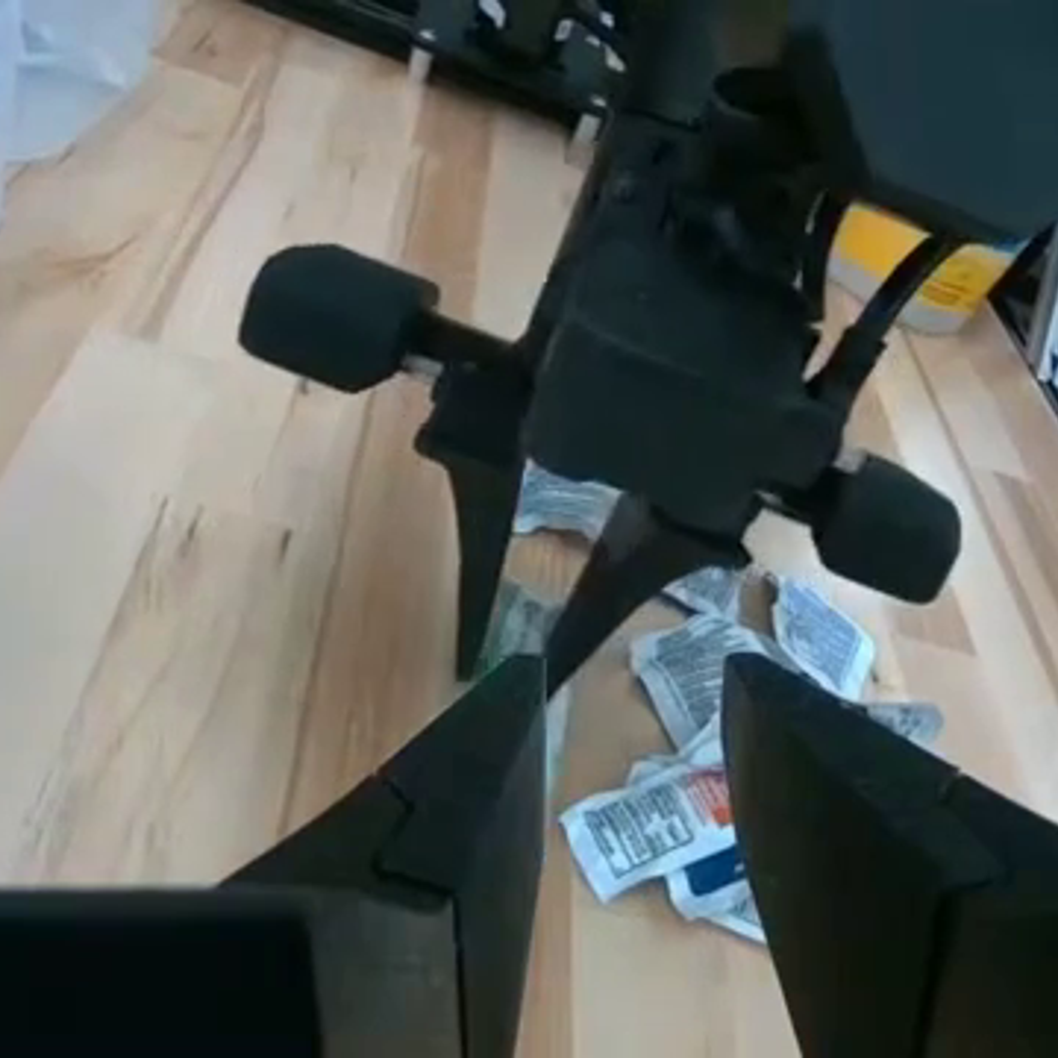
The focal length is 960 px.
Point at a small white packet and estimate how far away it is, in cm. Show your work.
Location: (648, 827)
Endpoints: (635, 786), (673, 869)
Apparent span = sqrt((673 - 635)**2 + (869 - 786)**2) = 91 px
True span ~ 2.4 cm
Depth = focal length * true span / apparent span = 960 * 2.4 / 91 = 25.3 cm
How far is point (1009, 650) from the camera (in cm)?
39.1
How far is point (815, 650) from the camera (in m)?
0.343
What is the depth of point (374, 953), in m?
0.041
